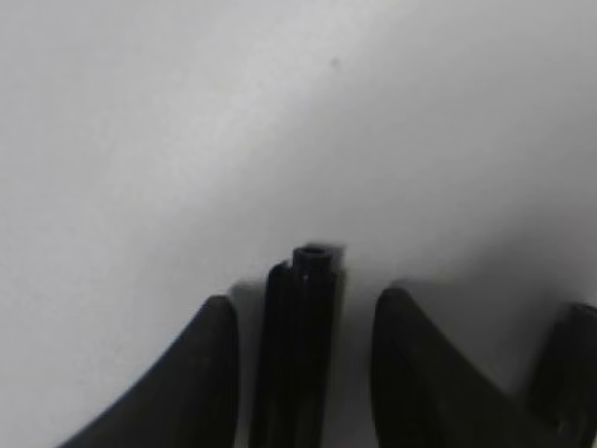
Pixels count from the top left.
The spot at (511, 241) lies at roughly 12 centimeters from the camera.
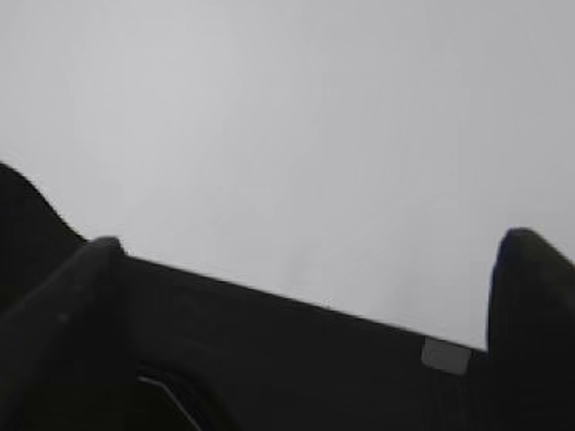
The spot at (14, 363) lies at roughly 9 centimeters from the camera.
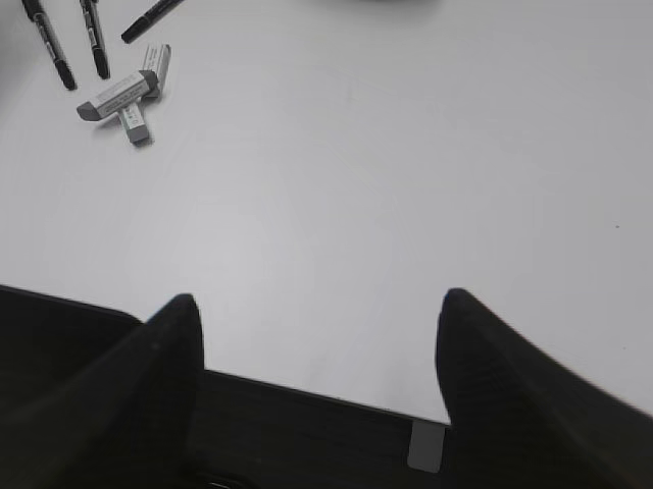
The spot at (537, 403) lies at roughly 7 centimeters from the camera.
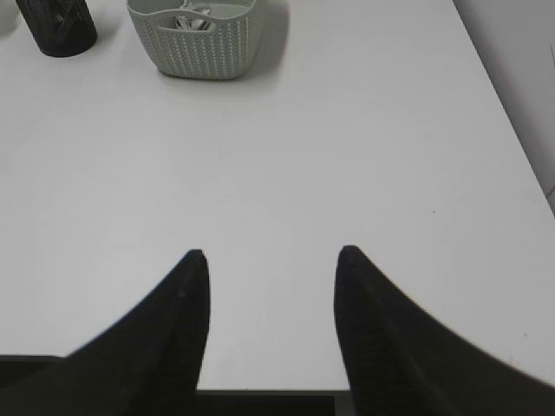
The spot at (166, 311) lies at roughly 9 centimeters from the camera.
